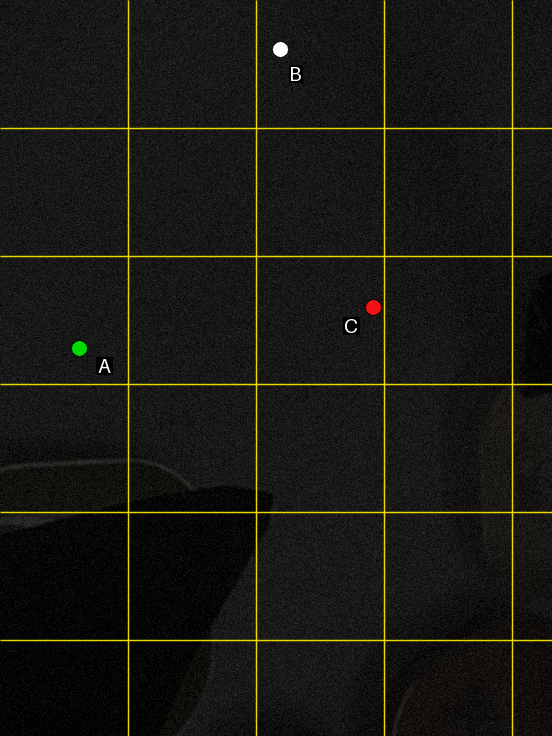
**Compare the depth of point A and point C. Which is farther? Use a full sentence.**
From the camera's viewpoint, the farther of point A and point C is point C.

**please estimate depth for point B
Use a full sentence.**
Seen from the camera, point B lies at a depth of 558 millimetres.

